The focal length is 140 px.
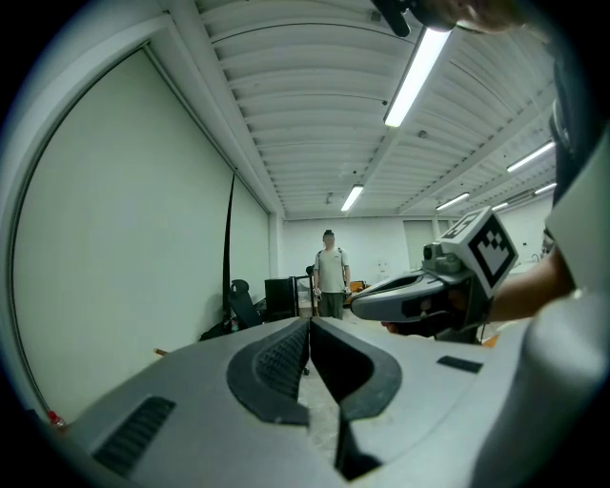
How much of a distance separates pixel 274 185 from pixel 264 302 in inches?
92.04

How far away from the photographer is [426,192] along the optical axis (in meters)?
2.92

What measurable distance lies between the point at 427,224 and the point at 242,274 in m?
6.00

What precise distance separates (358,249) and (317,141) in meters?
3.26

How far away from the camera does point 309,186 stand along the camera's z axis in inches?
117.39

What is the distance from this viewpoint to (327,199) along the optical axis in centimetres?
307.1

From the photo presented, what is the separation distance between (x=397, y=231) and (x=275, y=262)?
3993 mm

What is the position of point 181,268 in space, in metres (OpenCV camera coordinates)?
(-0.993, 0.185, 0.930)

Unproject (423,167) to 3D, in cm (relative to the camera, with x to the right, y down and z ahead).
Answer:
(230.6, -152.9, 213.3)

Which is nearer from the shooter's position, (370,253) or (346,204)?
(346,204)

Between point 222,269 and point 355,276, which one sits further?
point 355,276

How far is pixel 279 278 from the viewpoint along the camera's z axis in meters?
2.06

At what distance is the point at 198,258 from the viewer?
1.15 m

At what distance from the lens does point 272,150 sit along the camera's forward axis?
189.7 centimetres

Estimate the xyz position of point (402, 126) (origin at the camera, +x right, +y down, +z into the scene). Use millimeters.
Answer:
(1133, -1394, 1196)

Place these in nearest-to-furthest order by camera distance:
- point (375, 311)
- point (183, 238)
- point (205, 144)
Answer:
1. point (375, 311)
2. point (183, 238)
3. point (205, 144)

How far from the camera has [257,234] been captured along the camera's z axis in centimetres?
268.3

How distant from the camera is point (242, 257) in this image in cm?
200.9

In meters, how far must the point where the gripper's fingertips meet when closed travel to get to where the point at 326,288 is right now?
2.16

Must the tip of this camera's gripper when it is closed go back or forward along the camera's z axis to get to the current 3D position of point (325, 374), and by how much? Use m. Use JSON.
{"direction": "back", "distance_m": 0.032}

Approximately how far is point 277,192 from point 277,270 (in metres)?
1.81

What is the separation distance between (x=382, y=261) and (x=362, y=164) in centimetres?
301.2

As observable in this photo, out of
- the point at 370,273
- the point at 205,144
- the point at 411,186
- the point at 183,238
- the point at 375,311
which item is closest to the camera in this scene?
the point at 375,311

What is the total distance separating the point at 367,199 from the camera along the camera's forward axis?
363.8cm

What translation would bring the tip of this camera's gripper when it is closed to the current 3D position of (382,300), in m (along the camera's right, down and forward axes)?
(0.074, 0.006, 0.028)

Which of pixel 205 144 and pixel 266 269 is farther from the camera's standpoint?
pixel 266 269

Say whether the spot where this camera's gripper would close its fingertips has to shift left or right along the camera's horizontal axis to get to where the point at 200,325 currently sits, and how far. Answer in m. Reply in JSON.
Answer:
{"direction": "left", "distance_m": 0.976}
